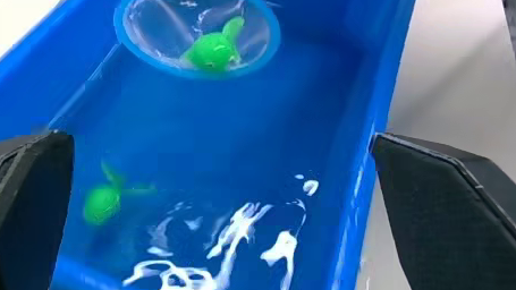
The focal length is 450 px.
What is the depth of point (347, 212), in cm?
17.3
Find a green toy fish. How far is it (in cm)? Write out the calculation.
Location: (212, 51)
Opposite edges: (211, 33), (229, 64)
Size in the image = sqrt((229 - 211)^2 + (64 - 33)^2) = 36 px
Physical size: about 1.8 cm
Distance from the camera = focal length * physical size / size in the image = 450 * 1.8 / 36 = 22.5 cm
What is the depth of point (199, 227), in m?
0.234
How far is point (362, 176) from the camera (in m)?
0.178
